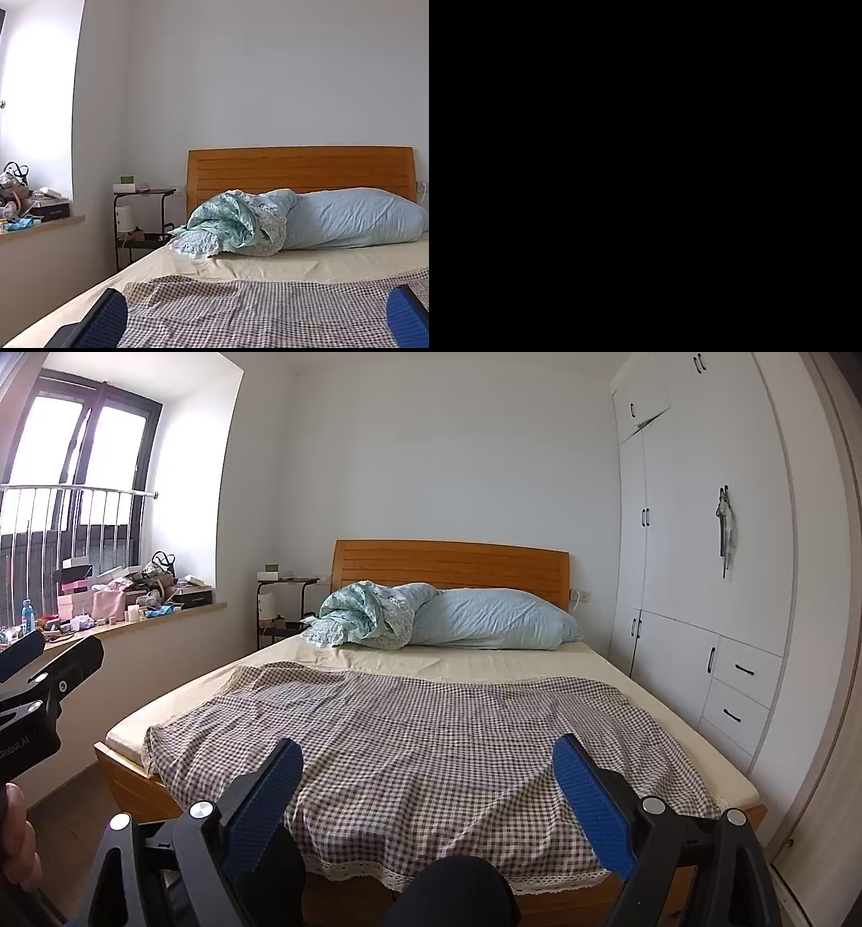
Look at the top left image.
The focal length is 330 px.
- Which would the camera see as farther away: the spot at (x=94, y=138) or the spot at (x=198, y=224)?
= spot at (x=94, y=138)
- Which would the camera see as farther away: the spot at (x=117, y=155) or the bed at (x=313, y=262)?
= spot at (x=117, y=155)
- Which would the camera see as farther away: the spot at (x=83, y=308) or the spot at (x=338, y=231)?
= spot at (x=338, y=231)
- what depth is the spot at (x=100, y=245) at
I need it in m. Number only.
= 2.24
